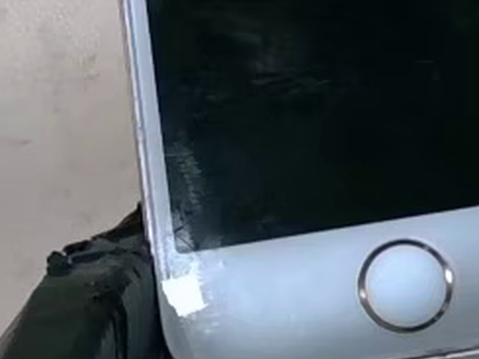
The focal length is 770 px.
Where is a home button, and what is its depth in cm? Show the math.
Location: (407, 278)
Edge pixels: (358, 286), (452, 286)
Apparent size = 452 - 358 = 94 px
True size ~ 1.0 cm
Depth = focal length * true size / apparent size = 770 * 1.0 / 94 = 8.2 cm
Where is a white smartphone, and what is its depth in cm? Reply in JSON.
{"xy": [386, 178], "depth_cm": 8.7}
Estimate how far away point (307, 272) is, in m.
0.085
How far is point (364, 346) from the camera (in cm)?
8.4
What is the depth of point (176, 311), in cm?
8.5
